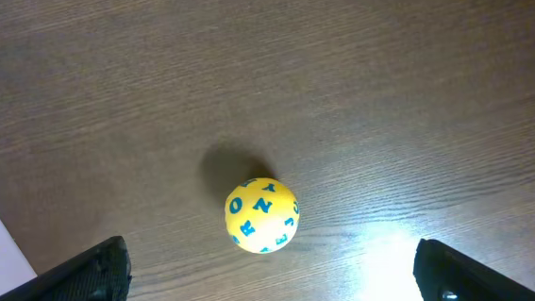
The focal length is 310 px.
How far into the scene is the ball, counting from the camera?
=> Looks like 0.246m.
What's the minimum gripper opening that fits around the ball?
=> 0.061m
